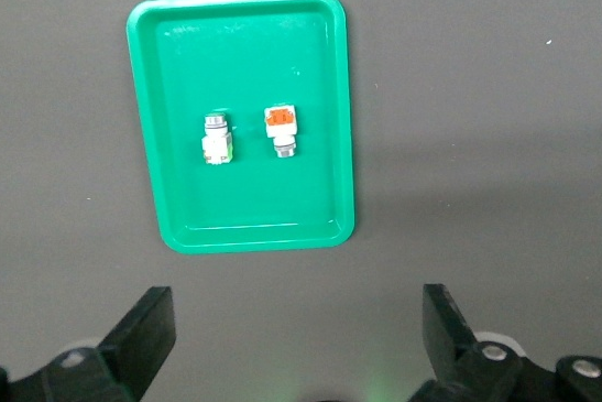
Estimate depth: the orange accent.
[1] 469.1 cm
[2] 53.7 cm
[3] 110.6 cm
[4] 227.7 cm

[2] 53.7 cm

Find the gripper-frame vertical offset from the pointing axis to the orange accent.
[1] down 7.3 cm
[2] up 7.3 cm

[2] up 7.3 cm

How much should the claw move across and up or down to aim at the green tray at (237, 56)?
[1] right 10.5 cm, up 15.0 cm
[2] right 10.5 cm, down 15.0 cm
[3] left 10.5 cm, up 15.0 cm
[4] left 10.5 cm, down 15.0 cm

[3] left 10.5 cm, up 15.0 cm

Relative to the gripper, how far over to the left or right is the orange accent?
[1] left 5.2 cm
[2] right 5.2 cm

[1] left 5.2 cm

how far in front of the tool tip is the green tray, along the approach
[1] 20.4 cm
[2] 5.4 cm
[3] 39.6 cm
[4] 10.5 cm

[3] 39.6 cm

